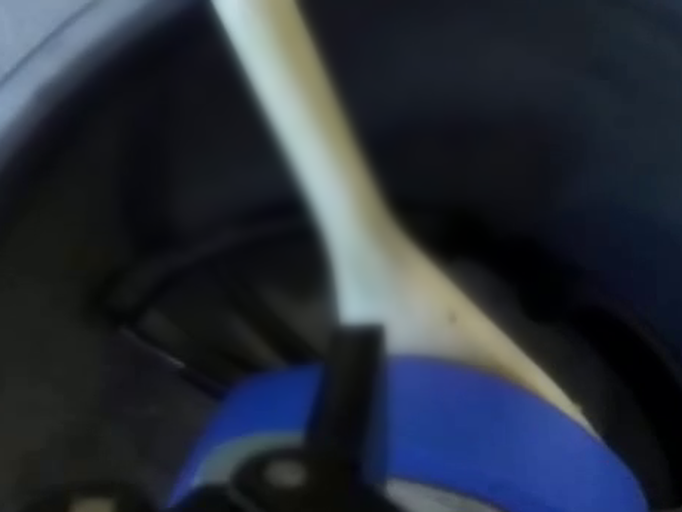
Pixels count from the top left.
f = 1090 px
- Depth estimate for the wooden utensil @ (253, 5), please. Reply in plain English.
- From the viewpoint of this photo, the wooden utensil @ (253, 5) is 0.168 meters away.
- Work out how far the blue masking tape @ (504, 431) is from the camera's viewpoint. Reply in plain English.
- The camera depth at the blue masking tape @ (504, 431) is 0.179 meters.
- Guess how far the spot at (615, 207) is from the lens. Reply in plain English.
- The camera depth at the spot at (615, 207) is 0.222 meters.
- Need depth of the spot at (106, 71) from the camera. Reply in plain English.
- From the viewpoint of this photo, the spot at (106, 71) is 0.178 meters away.
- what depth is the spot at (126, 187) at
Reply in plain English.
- The spot at (126, 187) lies at roughly 0.204 meters from the camera.
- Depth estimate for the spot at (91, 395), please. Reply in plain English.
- Along the camera's viewing axis, the spot at (91, 395) is 0.222 meters out.
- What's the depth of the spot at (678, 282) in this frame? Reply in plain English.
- Relative to the camera, the spot at (678, 282) sits at a depth of 0.223 meters.
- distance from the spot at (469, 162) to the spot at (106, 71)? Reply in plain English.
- A straight line from the spot at (469, 162) to the spot at (106, 71) would be 0.078 meters long.
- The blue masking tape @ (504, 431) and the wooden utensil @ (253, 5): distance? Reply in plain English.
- The vector from the blue masking tape @ (504, 431) to the wooden utensil @ (253, 5) has a length of 0.079 meters.
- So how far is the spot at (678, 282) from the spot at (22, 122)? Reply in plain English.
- The Euclidean distance from the spot at (678, 282) to the spot at (22, 122) measures 0.132 meters.
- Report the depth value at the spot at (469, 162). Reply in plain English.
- Measured from the camera, the spot at (469, 162) is 0.222 meters away.
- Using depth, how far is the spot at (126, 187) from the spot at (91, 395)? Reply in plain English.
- The Euclidean distance from the spot at (126, 187) to the spot at (91, 395) measures 0.045 meters.
